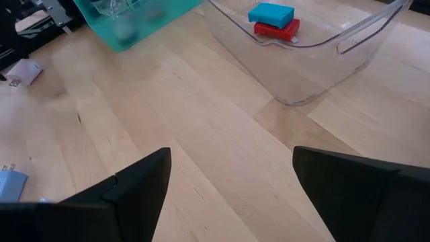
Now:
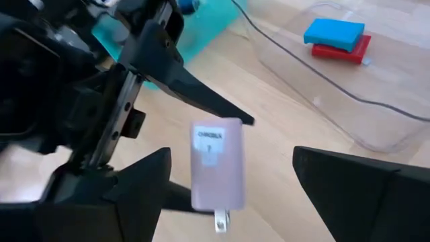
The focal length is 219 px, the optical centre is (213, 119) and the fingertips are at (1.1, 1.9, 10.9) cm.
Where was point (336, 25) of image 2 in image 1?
[273, 7]
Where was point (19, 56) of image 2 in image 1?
out of view
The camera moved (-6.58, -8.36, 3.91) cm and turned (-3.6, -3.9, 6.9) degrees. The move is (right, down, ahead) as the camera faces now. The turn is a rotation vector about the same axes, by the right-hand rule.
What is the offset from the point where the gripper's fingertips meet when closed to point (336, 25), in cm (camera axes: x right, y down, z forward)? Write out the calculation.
Same point in image 1: (273, 7)
Lens distortion: small
Without the rotation = (273, 7) rotated by (3.6, 3.9, -6.9) degrees = (276, -21)
Shift in x = 276 - 336 = -60 px
Pixels from centre = 276 - 213 = 63 px
Depth = (focal length * move right - pixels from centre * move ahead) / shift = (219 * (-6.58) - 63 * 3.91) / (-60) = (-1441.02 - 246.33) / (-60) = -1687.35 / (-60) = 28.1 cm
Right of the camera ~ 15.8 cm
Down from the camera ~ -12.3 cm
Offset = (right, down, depth) - fingertips = (15.8, -12.3, 28.1) - (1.1, 1.9, 10.9) = (14.7, -14.2, 17.2) cm
Is that point where the fingertips would close? no
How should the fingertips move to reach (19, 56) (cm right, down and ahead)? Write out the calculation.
Same point in image 1: out of view, so can't triangulate
Estimated depth ~ 9.5 cm
Right of the camera = (x - centre x) * depth / focal length = (19 - 213) * 9.5 / 219 = -8.4 cm
Down from the camera = (y - centre y) * depth / focal length = (56 - 119) * 9.5 / 219 = -2.7 cm
Offset = (right, down, depth) - fingertips = (-8.4, -2.7, 9.5) - (1.1, 1.9, 10.9) = (-9.5, -4.6, -1.4) cm
Is that point where the fingertips would close? no
